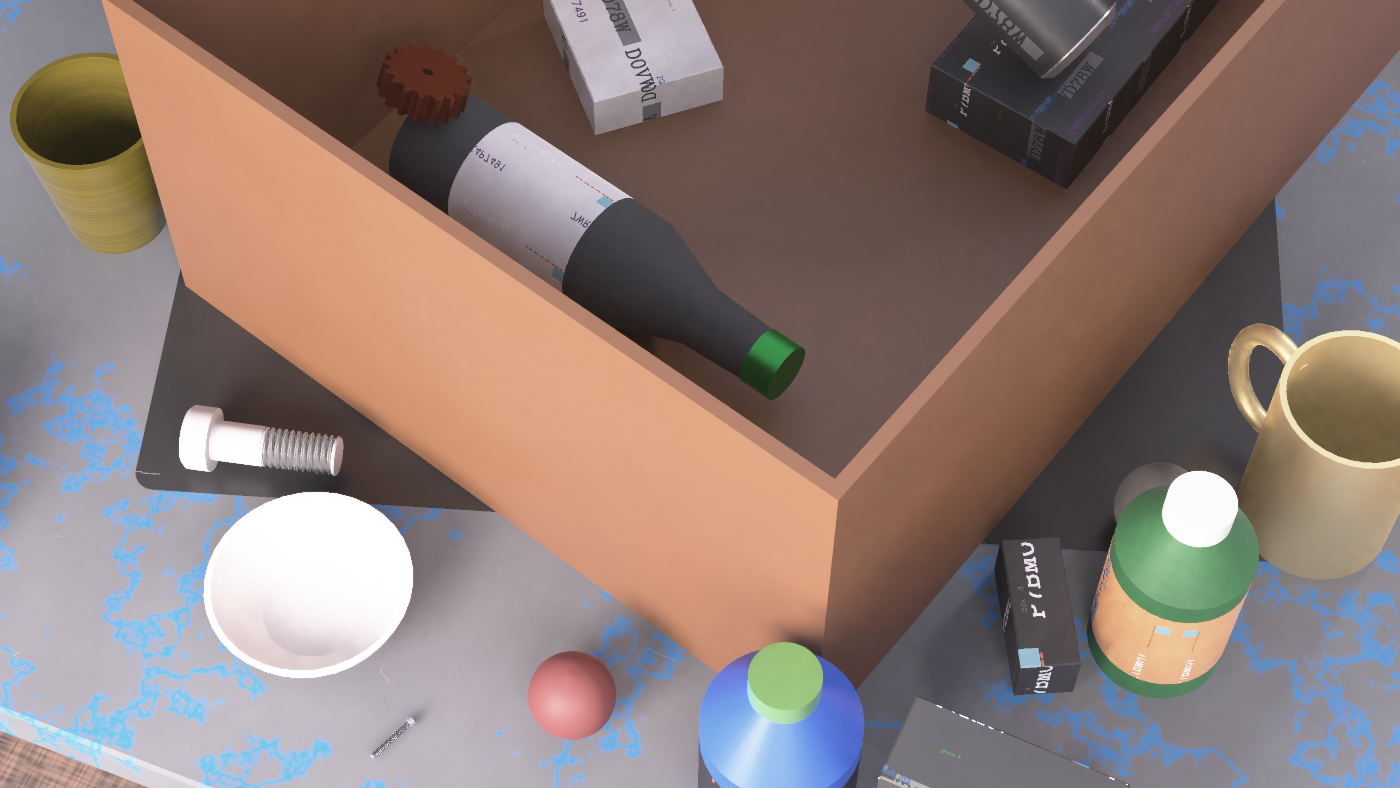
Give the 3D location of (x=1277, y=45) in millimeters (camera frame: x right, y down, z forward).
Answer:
(259, -156, 1116)

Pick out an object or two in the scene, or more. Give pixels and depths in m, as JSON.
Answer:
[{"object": "bolt", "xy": [253, 445], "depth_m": 1.186}, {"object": "bowl", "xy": [308, 584], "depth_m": 1.170}]

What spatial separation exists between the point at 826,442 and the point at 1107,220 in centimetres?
22.4

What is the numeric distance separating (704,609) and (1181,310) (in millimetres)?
317

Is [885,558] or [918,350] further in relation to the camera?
[918,350]

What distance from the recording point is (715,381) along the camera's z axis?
4.043 feet

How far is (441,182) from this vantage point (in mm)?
1241

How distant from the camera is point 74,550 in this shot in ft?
3.882

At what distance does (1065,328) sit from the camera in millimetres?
1088

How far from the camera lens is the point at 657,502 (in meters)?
1.061

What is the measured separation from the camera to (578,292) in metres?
1.217

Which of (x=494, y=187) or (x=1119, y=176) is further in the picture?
(x=494, y=187)

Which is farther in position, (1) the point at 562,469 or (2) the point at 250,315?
(2) the point at 250,315

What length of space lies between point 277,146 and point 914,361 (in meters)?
0.348

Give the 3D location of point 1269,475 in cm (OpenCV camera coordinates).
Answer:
(26.1, 3.7, 114.2)

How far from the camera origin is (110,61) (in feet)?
4.055

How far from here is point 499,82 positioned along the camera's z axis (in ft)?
4.372

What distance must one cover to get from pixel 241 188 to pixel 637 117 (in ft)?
0.859
